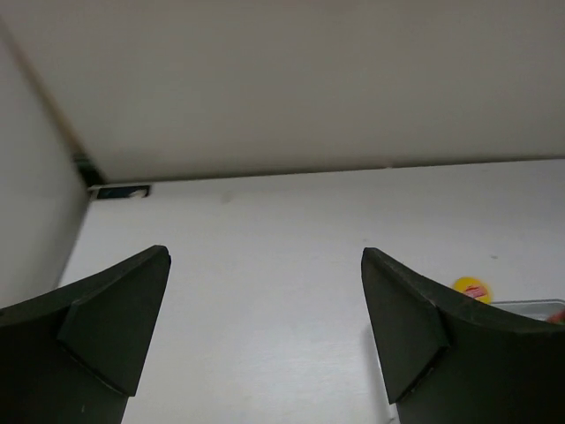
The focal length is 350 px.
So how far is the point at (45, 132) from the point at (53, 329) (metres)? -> Somewhere around 0.645 metres.
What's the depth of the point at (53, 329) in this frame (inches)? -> Looks like 3.0 inches.
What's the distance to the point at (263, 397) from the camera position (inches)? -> 17.4 inches, roughly.
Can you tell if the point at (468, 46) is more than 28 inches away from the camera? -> no
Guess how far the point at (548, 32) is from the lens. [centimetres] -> Approximately 51.1 centimetres.
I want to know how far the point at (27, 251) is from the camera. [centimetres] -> Depth: 54.7 centimetres.
